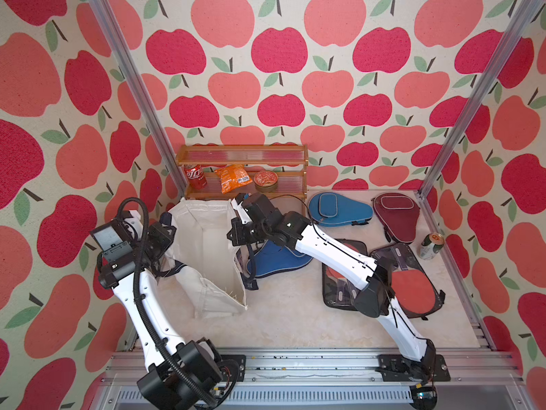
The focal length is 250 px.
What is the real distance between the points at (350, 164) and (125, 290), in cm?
97.8
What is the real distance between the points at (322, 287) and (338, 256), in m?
0.385
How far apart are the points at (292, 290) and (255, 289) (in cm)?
13.5
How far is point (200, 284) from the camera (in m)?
0.666
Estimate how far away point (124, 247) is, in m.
0.530
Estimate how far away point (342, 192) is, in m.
1.210
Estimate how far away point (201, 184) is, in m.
1.012
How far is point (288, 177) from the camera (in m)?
1.216
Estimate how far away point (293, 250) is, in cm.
59.7
